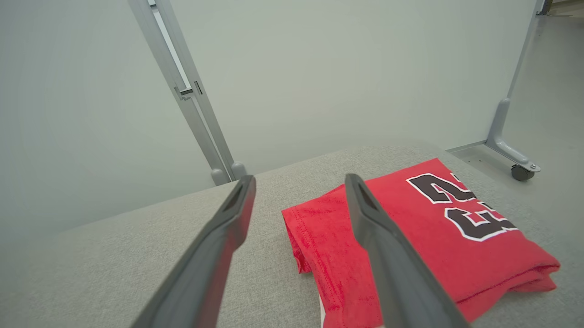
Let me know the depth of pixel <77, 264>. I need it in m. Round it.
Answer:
0.32 meters
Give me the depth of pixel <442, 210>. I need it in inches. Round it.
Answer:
9 inches
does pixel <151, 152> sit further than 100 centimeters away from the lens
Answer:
no
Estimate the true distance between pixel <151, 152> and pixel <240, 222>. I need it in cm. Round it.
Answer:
67 centimeters
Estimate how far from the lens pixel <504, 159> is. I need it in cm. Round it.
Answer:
79 centimeters
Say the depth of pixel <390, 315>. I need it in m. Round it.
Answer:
0.06 meters
